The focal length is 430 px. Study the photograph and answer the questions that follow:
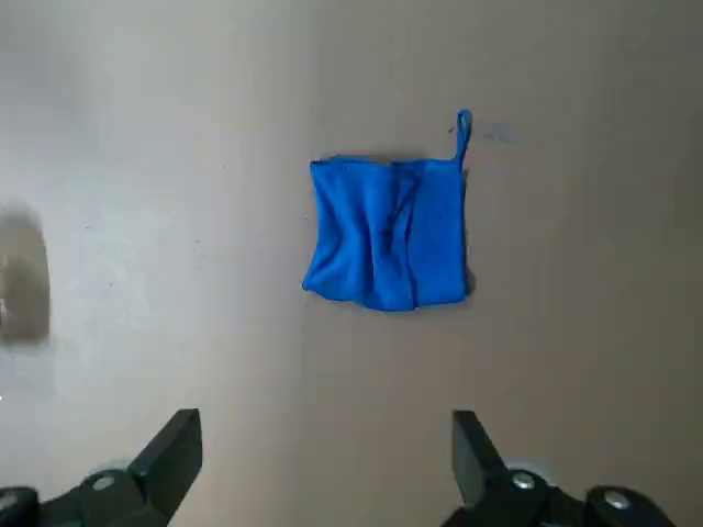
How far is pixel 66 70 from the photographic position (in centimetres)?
40.6

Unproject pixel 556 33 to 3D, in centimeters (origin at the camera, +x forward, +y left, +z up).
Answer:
(38.1, -18.4, 21.0)

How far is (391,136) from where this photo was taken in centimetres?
40.7

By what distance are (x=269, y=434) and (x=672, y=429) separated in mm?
448

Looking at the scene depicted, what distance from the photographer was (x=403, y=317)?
0.45 metres

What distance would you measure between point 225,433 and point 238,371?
0.266 ft

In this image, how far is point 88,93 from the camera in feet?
1.34

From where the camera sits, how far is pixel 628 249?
0.42m

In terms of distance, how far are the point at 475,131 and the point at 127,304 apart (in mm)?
401

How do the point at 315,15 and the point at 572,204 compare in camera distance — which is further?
the point at 572,204

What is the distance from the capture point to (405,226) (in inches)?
16.31

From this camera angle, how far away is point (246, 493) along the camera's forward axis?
50.6 centimetres

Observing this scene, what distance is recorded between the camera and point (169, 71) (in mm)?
402

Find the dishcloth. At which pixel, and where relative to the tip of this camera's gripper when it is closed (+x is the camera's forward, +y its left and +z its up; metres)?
[387, 233], offset (0.255, -0.041, 0.086)

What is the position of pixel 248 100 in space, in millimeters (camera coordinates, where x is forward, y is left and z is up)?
(405, 99, 158)

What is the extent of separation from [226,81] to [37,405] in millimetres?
428

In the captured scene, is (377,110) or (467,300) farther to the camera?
(467,300)
